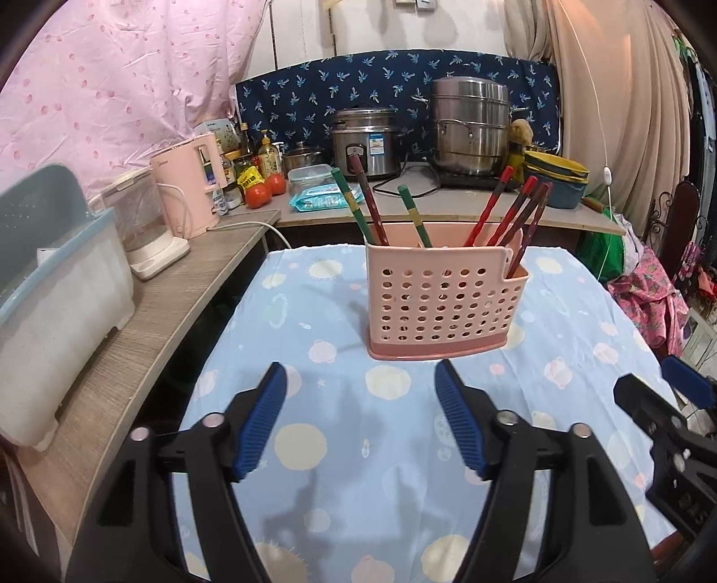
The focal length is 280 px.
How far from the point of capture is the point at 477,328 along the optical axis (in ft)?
0.977

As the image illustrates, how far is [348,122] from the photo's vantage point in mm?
790

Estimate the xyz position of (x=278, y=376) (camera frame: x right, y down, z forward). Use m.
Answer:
(-0.033, 0.035, 0.105)

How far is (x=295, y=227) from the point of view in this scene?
2.269 ft

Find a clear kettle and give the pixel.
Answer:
(144, 224)

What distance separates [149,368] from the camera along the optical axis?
0.863 ft

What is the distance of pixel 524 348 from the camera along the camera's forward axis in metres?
0.307

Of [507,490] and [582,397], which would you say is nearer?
[507,490]

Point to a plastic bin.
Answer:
(49, 305)

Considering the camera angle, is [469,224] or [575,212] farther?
[575,212]

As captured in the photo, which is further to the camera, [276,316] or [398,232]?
[276,316]

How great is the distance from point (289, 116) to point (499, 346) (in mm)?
1209

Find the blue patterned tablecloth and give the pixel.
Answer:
(359, 449)

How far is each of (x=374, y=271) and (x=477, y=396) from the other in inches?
7.31

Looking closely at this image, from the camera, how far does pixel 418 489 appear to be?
0.195 m

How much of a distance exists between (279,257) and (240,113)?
97.2 centimetres

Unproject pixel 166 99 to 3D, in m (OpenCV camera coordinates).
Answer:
(-0.627, -0.622, 0.563)

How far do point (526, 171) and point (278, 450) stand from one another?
93.3 centimetres

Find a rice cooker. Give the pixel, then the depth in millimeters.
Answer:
(365, 144), 808 millimeters

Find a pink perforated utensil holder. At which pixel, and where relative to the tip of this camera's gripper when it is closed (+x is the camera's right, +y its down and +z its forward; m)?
(442,301), offset (0.085, -0.024, 0.141)

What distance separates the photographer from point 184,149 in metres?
0.492

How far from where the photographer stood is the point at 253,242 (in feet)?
1.789

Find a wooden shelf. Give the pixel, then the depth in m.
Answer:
(179, 287), 0.412 m
